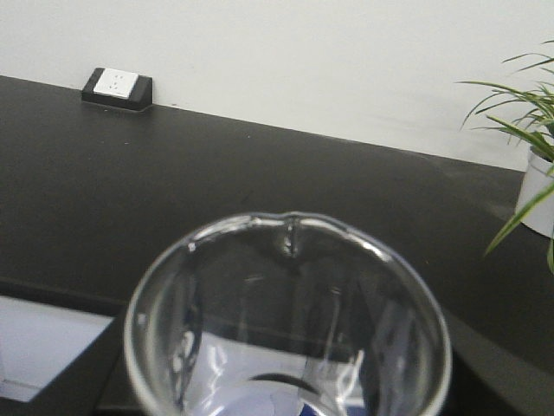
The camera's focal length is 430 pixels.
the surface at (257, 286) camera depth (cm) = 10.8
the surface at (241, 58) depth value (cm) = 106.4
the surface at (386, 129) depth (from camera) (cm) = 110.4
depth at the surface at (336, 320) (cm) = 10.6
